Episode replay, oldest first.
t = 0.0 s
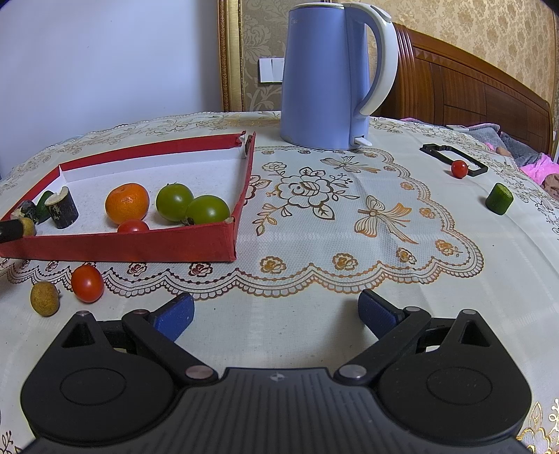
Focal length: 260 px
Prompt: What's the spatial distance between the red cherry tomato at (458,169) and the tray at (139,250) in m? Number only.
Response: 0.397

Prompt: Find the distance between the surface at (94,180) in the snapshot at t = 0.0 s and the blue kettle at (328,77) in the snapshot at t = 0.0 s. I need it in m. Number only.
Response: 0.360

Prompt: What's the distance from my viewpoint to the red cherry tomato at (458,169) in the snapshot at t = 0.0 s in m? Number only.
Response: 0.301

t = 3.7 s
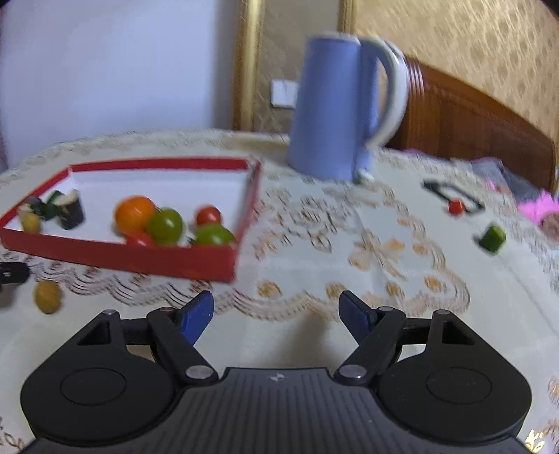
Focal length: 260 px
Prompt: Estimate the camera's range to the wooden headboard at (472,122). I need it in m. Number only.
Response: 0.902

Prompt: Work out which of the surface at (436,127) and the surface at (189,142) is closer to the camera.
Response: surface at (189,142)

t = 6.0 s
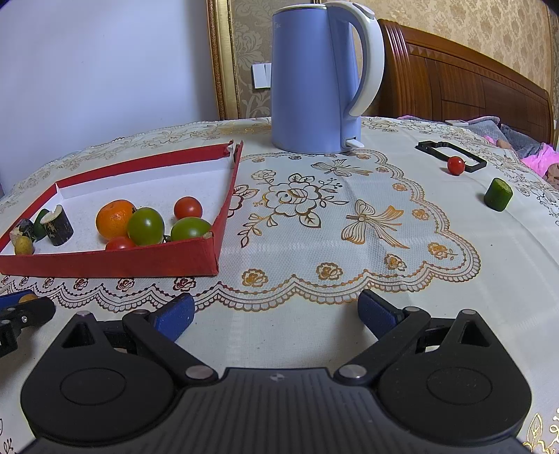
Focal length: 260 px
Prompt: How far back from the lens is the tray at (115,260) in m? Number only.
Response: 0.168

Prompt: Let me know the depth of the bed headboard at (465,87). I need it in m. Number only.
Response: 0.833

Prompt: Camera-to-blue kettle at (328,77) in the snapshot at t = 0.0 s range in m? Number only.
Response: 0.309

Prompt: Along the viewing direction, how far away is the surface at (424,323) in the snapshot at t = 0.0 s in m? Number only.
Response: 0.076

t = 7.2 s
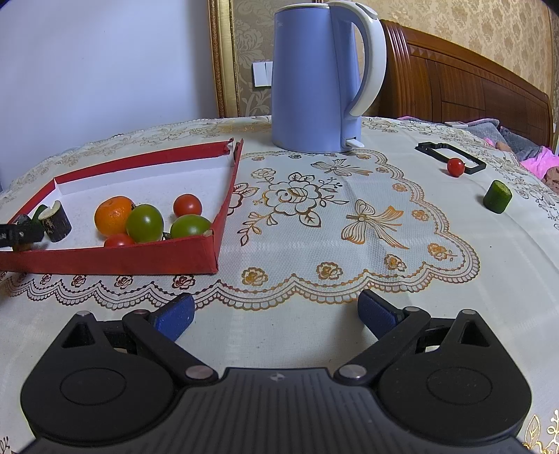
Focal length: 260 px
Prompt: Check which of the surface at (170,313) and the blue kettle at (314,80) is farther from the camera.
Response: blue kettle at (314,80)

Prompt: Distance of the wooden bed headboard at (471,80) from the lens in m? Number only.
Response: 0.822

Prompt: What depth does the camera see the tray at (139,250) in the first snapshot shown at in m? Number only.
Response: 0.172

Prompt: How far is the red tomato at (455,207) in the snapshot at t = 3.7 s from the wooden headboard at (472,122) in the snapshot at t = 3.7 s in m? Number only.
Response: 1.005

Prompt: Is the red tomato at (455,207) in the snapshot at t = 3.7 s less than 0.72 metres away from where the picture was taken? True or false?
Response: True.

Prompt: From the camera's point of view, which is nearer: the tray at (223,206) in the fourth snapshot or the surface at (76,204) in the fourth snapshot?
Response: tray at (223,206) in the fourth snapshot

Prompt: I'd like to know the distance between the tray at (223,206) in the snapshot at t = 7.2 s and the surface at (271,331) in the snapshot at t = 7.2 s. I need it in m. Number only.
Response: 0.096

